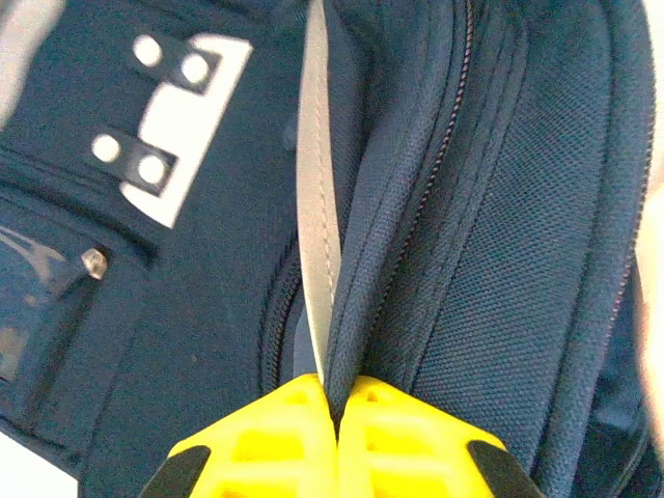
(1) Work out how far the surface at (447, 325) is from the camera's viewpoint.
A. 84 mm
B. 185 mm
Solution: A
(2) Find the real distance, not the image one, between the surface at (317, 413) and the surface at (555, 348).
A. 45 mm
B. 27 mm
Solution: A
(3) Compute the norm of the vector from the surface at (383, 352) to the surface at (447, 325). No need to be exact.
Solution: 15 mm
(4) What distance is the surface at (555, 348) from the camera at?
A. 73 mm
B. 41 mm
C. 132 mm
Solution: A
(5) What distance separates the surface at (535, 405) from the surface at (544, 377)? No need to be exact.
Solution: 5 mm
(6) What's the depth of the surface at (338, 339) in this frame?
A. 82 mm
B. 164 mm
Solution: A
